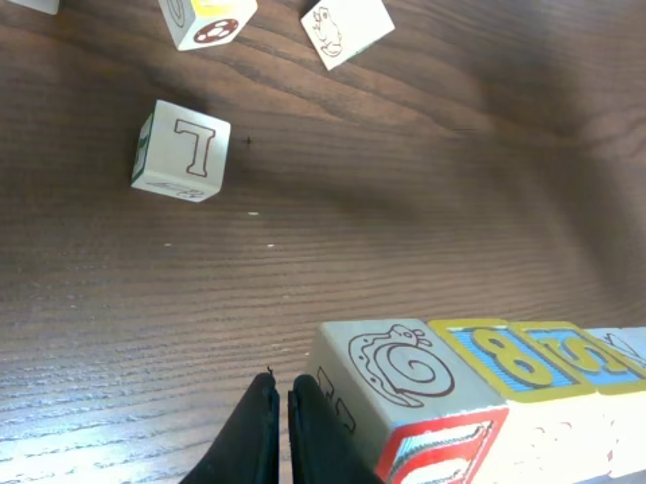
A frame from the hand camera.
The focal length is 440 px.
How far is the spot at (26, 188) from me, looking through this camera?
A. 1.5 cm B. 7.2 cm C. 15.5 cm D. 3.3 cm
C. 15.5 cm
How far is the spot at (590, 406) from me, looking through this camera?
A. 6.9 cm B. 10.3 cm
B. 10.3 cm
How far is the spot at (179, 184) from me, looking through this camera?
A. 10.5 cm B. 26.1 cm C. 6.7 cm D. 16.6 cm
D. 16.6 cm
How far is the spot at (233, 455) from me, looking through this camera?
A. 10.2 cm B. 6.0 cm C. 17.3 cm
B. 6.0 cm
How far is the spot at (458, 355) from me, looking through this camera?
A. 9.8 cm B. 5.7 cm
A. 9.8 cm
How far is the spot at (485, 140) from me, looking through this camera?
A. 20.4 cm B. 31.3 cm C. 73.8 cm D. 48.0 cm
B. 31.3 cm
